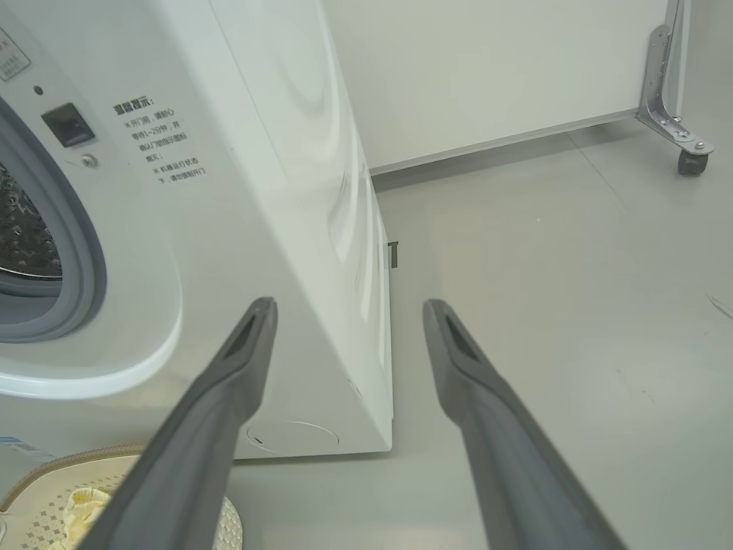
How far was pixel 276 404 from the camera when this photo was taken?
358 millimetres

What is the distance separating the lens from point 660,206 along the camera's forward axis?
65.6 centimetres

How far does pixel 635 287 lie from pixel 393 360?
13.89 inches

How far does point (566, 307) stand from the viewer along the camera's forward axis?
1.833ft

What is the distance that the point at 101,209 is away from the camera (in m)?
0.225

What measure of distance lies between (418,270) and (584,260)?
0.838ft

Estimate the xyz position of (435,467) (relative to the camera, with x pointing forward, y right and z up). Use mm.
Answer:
(439, 78, -221)

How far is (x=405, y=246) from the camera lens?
74.5cm

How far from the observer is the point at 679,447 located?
40.0cm

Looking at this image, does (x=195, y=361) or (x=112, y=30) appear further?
(x=195, y=361)

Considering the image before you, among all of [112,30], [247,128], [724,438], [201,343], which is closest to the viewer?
[112,30]

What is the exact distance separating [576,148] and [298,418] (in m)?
0.805

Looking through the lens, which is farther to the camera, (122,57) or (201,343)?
(201,343)

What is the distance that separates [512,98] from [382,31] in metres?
0.278

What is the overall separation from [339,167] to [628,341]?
42.0 centimetres

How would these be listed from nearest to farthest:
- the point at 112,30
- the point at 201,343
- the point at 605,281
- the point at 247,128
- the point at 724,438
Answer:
1. the point at 112,30
2. the point at 247,128
3. the point at 201,343
4. the point at 724,438
5. the point at 605,281

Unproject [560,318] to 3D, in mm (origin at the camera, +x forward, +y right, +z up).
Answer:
(547, 266, -61)

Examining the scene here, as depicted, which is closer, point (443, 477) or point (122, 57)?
point (122, 57)

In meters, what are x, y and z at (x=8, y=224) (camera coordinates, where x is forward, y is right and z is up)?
(0.458, -0.484, 0.068)

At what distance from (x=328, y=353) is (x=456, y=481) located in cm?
24.2

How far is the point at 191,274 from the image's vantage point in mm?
239

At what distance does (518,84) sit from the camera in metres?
0.724

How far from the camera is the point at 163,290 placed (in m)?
0.266
